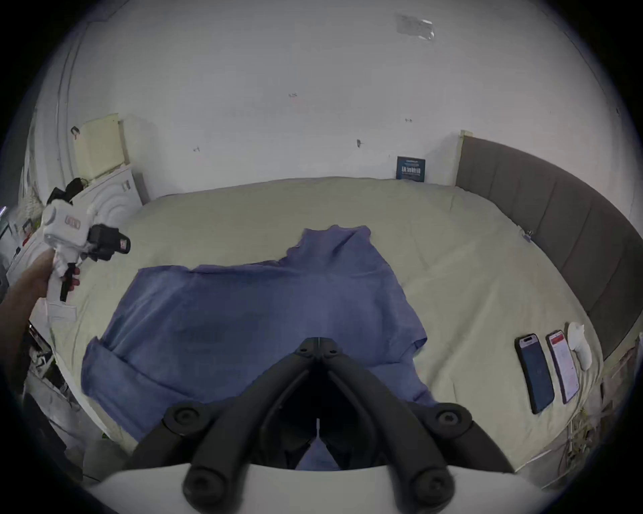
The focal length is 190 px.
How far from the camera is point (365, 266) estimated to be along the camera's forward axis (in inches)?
13.56

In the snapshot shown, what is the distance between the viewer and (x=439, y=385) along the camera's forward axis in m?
0.180

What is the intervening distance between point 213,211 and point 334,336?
25.72 inches

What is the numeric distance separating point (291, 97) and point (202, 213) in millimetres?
724

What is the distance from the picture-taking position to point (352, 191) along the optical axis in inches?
28.80

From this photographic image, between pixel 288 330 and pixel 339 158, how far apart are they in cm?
95.3

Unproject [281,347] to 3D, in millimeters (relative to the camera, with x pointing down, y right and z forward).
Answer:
(118, -53, 226)

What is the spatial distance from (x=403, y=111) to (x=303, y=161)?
0.617m

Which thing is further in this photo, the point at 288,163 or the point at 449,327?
the point at 288,163

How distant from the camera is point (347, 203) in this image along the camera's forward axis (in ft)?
2.034

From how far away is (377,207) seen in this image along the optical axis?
58.5 cm

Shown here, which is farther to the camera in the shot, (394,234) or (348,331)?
(394,234)

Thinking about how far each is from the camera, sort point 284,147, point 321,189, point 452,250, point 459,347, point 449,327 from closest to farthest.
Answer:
point 459,347 < point 449,327 < point 452,250 < point 321,189 < point 284,147

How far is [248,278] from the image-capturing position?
319mm

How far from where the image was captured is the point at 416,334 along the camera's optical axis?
0.738 ft

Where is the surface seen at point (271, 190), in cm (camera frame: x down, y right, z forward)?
(-29.7, -22.6, 79.7)

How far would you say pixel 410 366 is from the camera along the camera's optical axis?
196 mm

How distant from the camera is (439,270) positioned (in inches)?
13.36

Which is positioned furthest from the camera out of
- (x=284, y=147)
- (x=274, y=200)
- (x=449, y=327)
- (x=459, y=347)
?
(x=284, y=147)

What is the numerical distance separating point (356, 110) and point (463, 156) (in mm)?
623

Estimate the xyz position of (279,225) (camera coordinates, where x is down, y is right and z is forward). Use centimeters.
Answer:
(-8.8, -11.8, 51.2)

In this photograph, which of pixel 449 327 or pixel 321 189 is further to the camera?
pixel 321 189

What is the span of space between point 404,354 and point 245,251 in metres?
0.377
